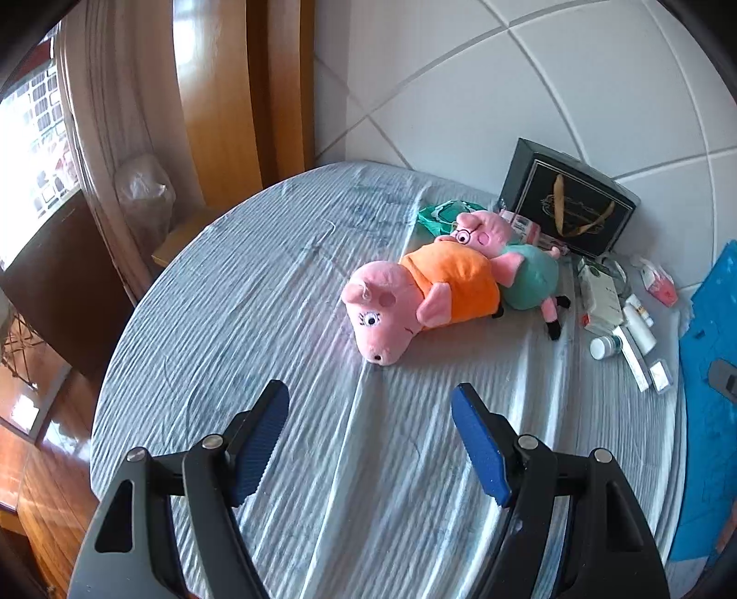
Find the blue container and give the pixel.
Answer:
(697, 445)

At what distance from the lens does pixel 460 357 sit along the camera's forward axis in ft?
1.064

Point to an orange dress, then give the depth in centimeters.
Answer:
[469,280], 30.0 centimeters

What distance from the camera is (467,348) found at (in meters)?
0.333

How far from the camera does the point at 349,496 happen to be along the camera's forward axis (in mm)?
224

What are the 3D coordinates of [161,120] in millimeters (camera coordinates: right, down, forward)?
(-873, -813, 753)

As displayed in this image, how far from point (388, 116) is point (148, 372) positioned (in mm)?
706

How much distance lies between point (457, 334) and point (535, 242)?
0.775 ft

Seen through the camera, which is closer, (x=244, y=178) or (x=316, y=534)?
(x=316, y=534)

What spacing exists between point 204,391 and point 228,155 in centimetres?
66.9

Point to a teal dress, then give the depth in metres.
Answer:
(530, 277), 0.333 metres

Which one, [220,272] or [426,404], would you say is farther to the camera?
[220,272]

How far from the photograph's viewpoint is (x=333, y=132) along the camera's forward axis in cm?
64.8

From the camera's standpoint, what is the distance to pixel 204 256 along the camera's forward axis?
16.29 inches

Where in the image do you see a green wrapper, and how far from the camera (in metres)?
[438,214], 0.461 metres

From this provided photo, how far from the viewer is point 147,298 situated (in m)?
0.352

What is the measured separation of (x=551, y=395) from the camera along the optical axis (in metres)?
0.293

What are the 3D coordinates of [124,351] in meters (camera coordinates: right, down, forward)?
(-0.347, 0.058, 0.292)

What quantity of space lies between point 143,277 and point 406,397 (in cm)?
138.0

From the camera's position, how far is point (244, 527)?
0.632 feet

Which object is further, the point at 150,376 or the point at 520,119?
the point at 520,119
